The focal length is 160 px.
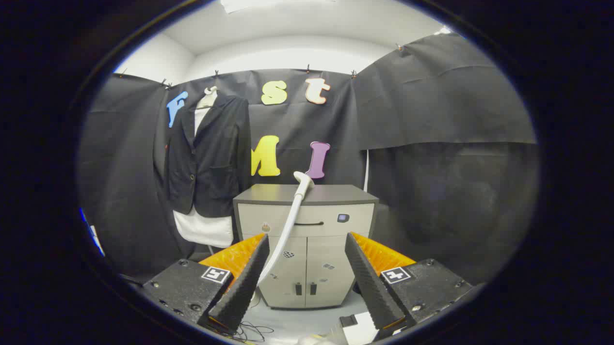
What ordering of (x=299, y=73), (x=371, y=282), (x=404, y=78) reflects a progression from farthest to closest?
(x=299, y=73) > (x=404, y=78) > (x=371, y=282)

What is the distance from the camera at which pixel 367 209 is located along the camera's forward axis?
1.773ft

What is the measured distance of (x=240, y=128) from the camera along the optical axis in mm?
616

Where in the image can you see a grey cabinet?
[306, 194]

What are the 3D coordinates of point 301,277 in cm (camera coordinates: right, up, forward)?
(-3.0, -60.7, 61.0)

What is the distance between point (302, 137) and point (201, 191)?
0.780m

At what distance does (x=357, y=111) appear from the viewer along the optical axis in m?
1.046

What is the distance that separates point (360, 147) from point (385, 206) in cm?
49.8

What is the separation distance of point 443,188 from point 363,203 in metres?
0.378

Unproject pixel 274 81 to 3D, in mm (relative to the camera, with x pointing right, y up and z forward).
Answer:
(-261, 835, 1020)

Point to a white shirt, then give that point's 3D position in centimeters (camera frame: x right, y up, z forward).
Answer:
(204, 229), at (-47.9, -30.2, 56.0)

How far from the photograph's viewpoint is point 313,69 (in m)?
1.034

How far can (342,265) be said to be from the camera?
23.49 inches

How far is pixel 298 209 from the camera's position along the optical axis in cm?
53.0

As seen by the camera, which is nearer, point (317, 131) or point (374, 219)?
point (374, 219)

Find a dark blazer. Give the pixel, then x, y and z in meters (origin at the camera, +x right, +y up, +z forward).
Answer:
(209, 153), at (-0.419, 0.096, 0.571)

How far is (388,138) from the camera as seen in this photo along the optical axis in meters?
0.745

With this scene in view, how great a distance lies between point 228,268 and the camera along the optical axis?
76 mm

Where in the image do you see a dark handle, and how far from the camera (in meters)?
(308, 224), 0.542 meters

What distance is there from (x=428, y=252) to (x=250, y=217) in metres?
0.839

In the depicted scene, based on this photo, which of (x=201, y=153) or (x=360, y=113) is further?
(x=360, y=113)
